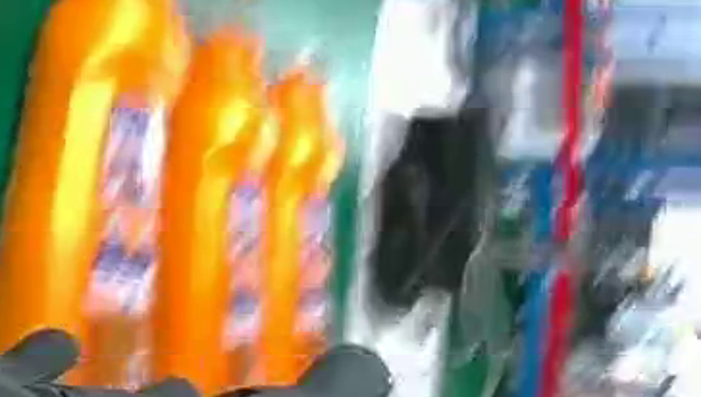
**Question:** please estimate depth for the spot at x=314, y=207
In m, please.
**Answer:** 0.637 m

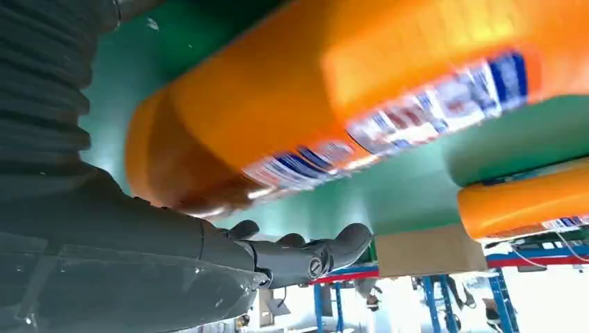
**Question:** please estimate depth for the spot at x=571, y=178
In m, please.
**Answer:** 0.318 m

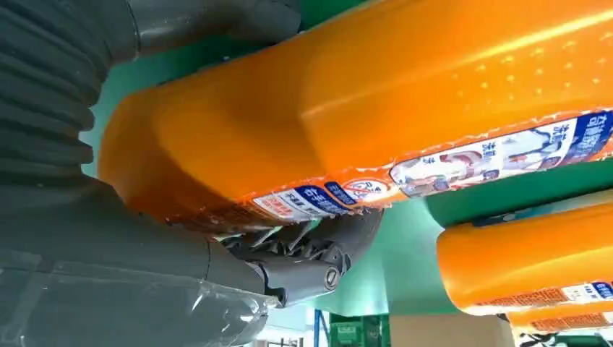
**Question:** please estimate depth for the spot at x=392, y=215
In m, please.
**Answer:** 0.222 m

